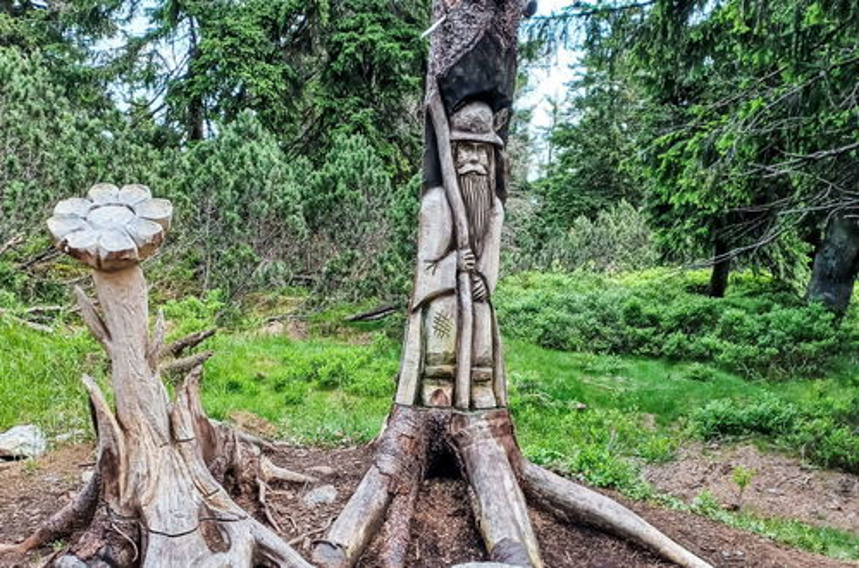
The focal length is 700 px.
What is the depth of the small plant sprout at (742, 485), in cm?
503.5
